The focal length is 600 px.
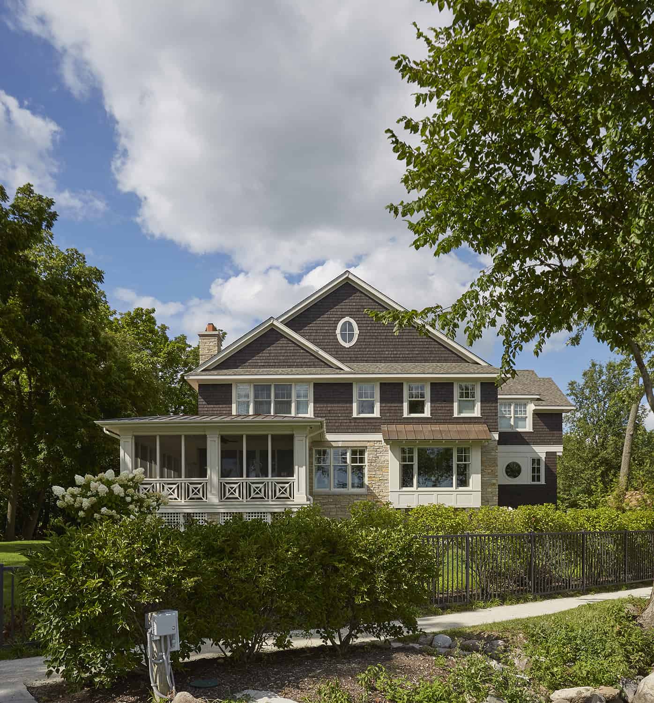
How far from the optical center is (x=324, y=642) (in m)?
7.64

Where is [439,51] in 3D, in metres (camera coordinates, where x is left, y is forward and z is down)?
(-1.95, 10.51, -5.21)

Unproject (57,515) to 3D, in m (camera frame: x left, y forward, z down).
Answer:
(13.98, 31.42, 8.51)

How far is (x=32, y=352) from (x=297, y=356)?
10.2 meters

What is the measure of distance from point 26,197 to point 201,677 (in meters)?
18.6

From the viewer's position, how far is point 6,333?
18984mm

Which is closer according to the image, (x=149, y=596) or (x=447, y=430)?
(x=149, y=596)

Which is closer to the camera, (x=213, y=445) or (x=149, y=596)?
(x=149, y=596)

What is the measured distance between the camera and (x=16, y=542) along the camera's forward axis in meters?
20.8

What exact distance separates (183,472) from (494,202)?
14.2m

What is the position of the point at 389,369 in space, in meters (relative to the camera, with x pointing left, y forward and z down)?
(-2.62, 25.34, 0.76)

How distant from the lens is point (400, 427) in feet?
81.9

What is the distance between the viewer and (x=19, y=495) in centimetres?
3028

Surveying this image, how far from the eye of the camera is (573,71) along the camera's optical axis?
9297 millimetres

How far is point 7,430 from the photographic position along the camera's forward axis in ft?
84.5

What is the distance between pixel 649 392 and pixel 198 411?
17.3 m

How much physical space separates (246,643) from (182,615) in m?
1.12

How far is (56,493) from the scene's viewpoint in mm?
8898

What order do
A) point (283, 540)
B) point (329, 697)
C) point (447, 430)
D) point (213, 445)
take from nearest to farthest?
point (329, 697) → point (283, 540) → point (213, 445) → point (447, 430)

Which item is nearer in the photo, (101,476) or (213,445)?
(101,476)

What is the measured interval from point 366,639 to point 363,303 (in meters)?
19.2

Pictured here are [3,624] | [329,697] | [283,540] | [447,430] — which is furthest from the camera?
[447,430]

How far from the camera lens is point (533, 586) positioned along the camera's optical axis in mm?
12492
